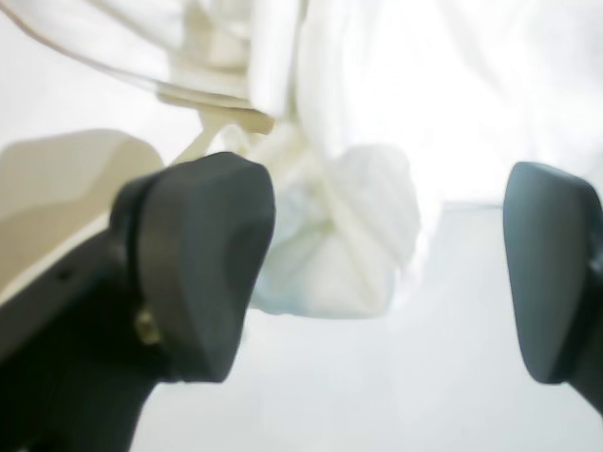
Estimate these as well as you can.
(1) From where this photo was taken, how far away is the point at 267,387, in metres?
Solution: 0.198 m
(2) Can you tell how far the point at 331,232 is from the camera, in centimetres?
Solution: 14.2 cm
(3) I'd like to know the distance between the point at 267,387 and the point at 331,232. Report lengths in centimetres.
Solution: 8.3 cm
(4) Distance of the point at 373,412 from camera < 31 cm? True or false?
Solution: true
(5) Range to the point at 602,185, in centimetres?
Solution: 24.6 cm
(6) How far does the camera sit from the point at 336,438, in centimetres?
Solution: 21.9 cm
